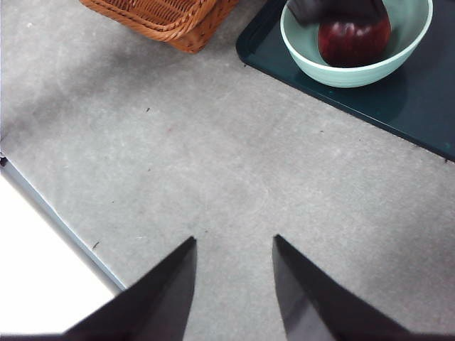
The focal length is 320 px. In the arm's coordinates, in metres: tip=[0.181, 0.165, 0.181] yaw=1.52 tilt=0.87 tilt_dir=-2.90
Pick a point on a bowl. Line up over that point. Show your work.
Bowl: at (340, 70)
Spot straight below the gripper: (295, 288)
Error right in the picture ≈ 0.057 m
Error up in the picture ≈ 0.160 m
Picture right, in the arm's axes = (cos(yaw), sin(yaw)) = (cos(1.52), sin(1.52)) = (0.051, 0.999)
Picture up, in the arm's axes = (-sin(yaw), cos(yaw)) = (-0.999, 0.051)
Move = error right · picture right + error up · picture up = 0.057 · (0.051, 0.999) + 0.160 · (-0.999, 0.051) = (-0.157, 0.065) m
Goal = tip + move = (0.181, 0.165) + (-0.157, 0.065) = (0.024, 0.230) m
Length of the move = √((-0.157)² + 0.065²) = 0.170 m
Lined up before moving (within 0.02 m)? 0.170 ≥ 0.02, so no
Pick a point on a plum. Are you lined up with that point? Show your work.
Plum: at (353, 39)
Spot straight below the gripper: (295, 288)
Error right in the picture ≈ 0.071 m
Error up in the picture ≈ 0.191 m
Picture right, in the arm's axes = (cos(yaw), sin(yaw)) = (cos(1.52), sin(1.52)) = (0.051, 0.999)
Picture up, in the arm's axes = (-sin(yaw), cos(yaw)) = (-0.999, 0.051)
Move = error right · picture right + error up · picture up = 0.071 · (0.051, 0.999) + 0.191 · (-0.999, 0.051) = (-0.187, 0.081) m
Goal = tip + move = (0.181, 0.165) + (-0.187, 0.081) = (-0.006, 0.246) m
Length of the move = √((-0.187)² + 0.081²) = 0.204 m
Lined up (within 0.02 m)? 0.204 ≥ 0.02, so no
